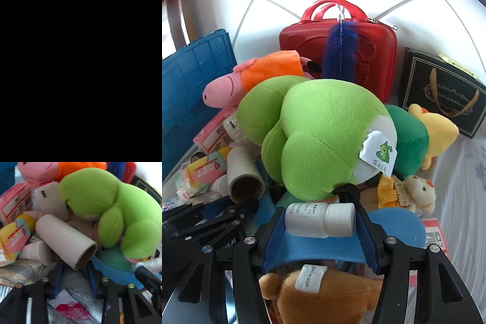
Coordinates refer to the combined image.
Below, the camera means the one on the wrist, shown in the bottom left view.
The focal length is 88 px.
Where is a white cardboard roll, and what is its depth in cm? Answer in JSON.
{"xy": [65, 241], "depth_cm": 10.6}
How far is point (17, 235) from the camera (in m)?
0.113
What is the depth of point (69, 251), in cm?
10.0
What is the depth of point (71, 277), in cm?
10.4
